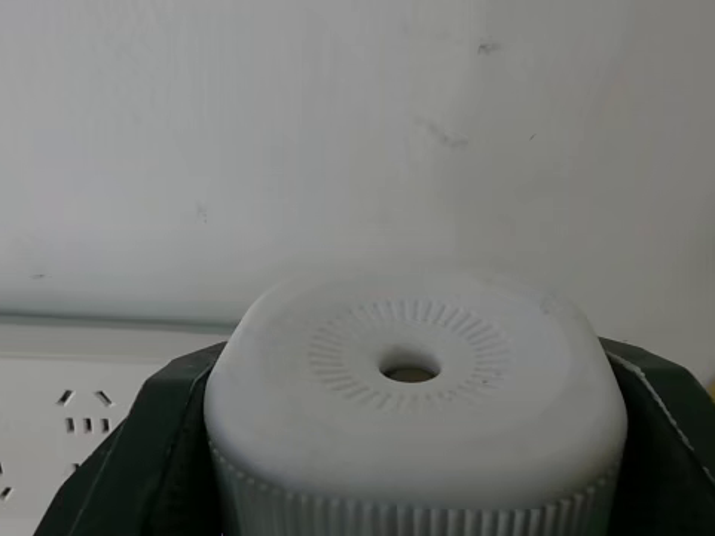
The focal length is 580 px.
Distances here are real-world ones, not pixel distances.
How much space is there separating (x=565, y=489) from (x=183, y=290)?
0.149 metres

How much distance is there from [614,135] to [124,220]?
0.145 metres

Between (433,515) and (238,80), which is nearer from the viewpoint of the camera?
(433,515)

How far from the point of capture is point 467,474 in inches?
2.42

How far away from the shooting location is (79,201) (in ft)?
0.553

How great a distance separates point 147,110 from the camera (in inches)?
6.10

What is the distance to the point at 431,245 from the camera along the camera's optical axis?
183 mm

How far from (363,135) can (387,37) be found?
2.7 centimetres

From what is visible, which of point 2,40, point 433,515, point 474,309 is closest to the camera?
point 433,515

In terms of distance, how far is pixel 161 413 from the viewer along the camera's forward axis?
0.069m

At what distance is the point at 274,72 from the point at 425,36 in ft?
0.131

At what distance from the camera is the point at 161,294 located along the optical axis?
0.188 meters

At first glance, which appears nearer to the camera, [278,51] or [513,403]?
[513,403]

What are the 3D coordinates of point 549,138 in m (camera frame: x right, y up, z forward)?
(0.054, 0.036, 0.166)

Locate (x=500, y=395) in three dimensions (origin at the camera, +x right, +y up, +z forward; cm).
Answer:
(1.8, -1.6, 7.1)

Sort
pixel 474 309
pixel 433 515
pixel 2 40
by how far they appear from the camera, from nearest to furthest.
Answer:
1. pixel 433 515
2. pixel 474 309
3. pixel 2 40

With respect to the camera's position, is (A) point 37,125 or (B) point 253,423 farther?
(A) point 37,125

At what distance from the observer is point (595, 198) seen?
17.6cm

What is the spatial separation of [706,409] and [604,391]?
0.012 metres

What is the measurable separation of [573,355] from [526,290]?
1.8 centimetres

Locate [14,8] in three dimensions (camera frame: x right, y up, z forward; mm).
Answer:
(-82, 62, 139)

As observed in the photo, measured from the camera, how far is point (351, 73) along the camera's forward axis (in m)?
0.154

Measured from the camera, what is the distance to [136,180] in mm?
166
